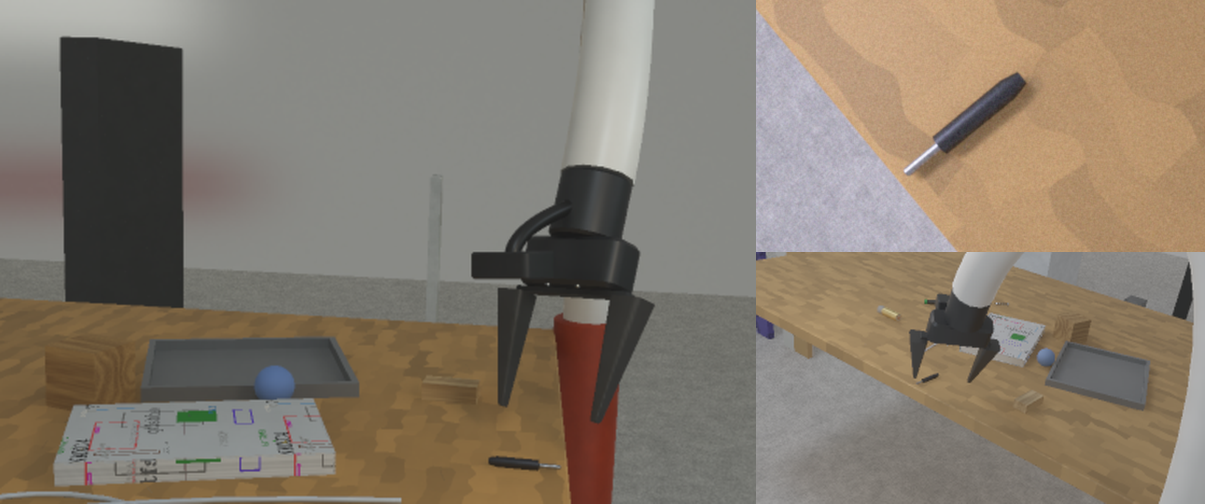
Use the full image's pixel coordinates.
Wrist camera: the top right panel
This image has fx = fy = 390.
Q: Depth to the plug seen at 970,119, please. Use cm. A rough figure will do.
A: 15cm
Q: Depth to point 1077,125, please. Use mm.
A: 149mm
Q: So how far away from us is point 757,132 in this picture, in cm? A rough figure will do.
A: 95cm
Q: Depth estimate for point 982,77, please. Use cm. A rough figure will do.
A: 16cm
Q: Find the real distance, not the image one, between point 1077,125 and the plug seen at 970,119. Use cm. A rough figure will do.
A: 4cm
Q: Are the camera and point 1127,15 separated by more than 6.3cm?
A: Yes
